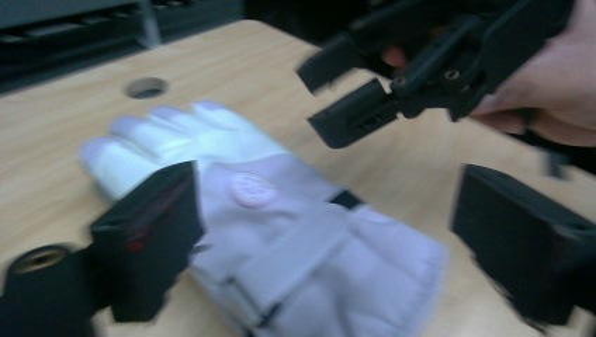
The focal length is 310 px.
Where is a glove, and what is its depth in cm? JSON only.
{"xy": [311, 267], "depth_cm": 15.5}
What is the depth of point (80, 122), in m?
0.322
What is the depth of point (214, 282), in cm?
16.7
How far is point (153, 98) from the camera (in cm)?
36.0
